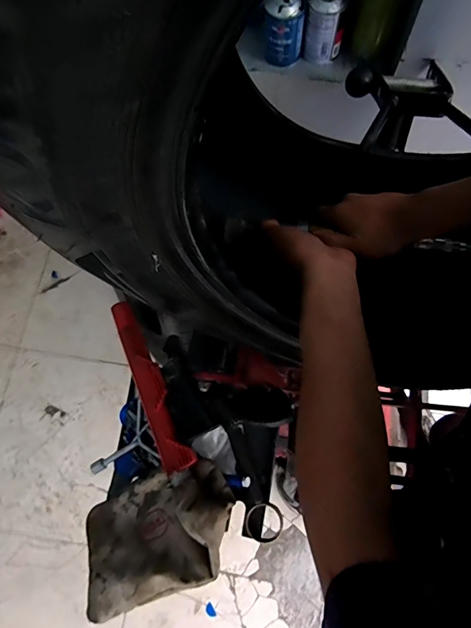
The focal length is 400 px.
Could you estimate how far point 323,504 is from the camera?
1.064 ft

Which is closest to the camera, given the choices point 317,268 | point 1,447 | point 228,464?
point 317,268

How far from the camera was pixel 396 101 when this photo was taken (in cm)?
52.5

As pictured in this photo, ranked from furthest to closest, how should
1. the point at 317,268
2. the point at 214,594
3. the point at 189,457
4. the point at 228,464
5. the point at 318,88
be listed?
the point at 214,594 > the point at 318,88 > the point at 228,464 > the point at 189,457 > the point at 317,268

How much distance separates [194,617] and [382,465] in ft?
4.169

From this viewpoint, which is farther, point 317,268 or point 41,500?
point 41,500

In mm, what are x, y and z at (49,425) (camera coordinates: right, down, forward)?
(-665, 401, 1448)

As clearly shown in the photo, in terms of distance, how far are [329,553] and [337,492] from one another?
4.4 cm

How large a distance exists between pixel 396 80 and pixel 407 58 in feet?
0.245

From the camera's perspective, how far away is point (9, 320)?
1.631m

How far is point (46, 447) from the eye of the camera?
147.0cm

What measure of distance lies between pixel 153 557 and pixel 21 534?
3.732ft

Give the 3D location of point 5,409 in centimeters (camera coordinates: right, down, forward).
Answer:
(-92.7, 38.6, 163.1)

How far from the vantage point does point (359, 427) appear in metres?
0.349

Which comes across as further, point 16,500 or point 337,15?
point 16,500

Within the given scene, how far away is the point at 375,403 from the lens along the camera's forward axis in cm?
36.4

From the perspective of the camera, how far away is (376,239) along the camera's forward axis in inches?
17.01

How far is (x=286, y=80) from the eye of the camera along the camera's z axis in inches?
26.92

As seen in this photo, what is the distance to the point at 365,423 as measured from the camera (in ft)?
1.166

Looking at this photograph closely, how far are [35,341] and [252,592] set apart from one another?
47.03 inches

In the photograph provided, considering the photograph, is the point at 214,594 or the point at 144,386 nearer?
the point at 144,386

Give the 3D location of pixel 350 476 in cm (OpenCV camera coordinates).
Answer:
(9.6, 13.5, 33.1)

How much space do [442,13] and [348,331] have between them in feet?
1.711
